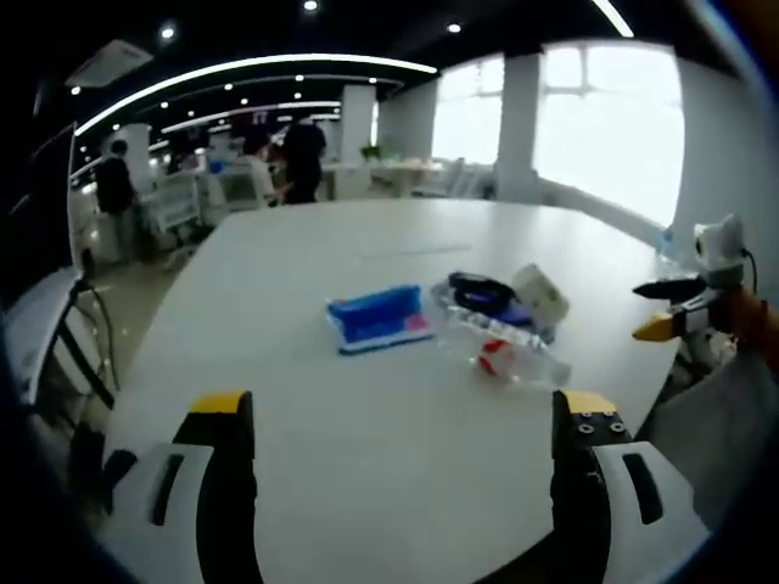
Can you tell whether the blue tissue pack @ [385, 319] is broader than 40 mm? -> Yes.
What is the true length of the blue tissue pack @ [385, 319], not its size in pixels? In millimeters, please. -> Around 119 mm.
What depth would a depth sensor at the camera report for the blue tissue pack @ [385, 319]? In millimeters, please. -> Around 346 mm.
